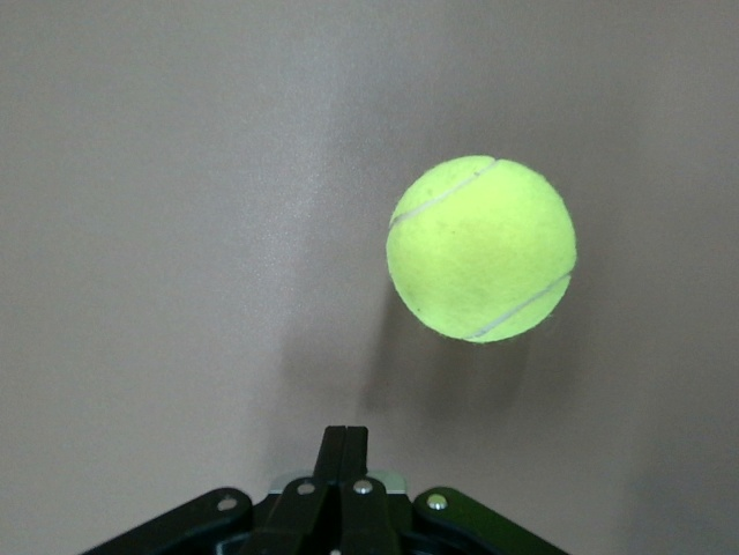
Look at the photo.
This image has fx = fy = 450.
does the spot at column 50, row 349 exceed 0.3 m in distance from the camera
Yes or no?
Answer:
No
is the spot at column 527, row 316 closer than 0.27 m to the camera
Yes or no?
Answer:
Yes
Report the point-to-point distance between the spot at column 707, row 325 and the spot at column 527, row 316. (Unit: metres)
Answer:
I'd say 0.103 m.
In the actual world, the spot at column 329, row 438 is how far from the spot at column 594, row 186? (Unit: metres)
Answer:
Around 0.148 m, point to point.
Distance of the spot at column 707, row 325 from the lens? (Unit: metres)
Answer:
Its depth is about 0.193 m.
